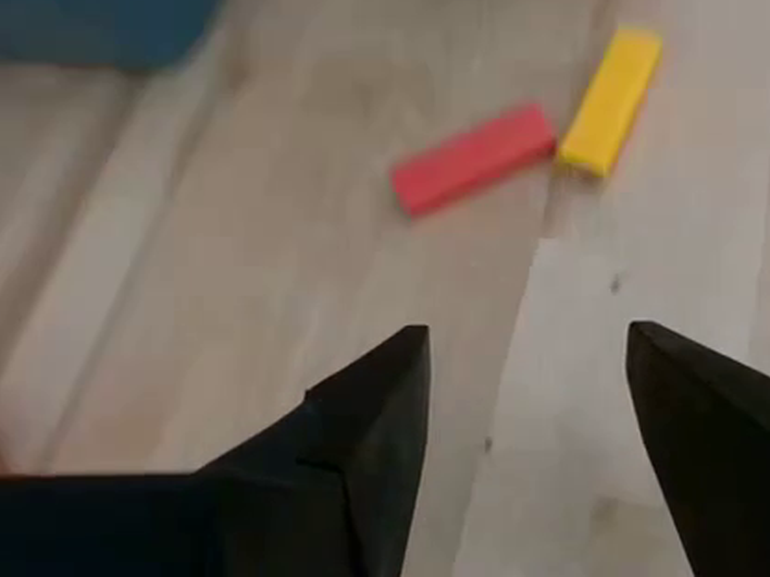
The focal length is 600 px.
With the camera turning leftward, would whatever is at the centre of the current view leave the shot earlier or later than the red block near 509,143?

Later.

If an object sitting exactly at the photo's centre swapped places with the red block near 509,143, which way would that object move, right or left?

Right.

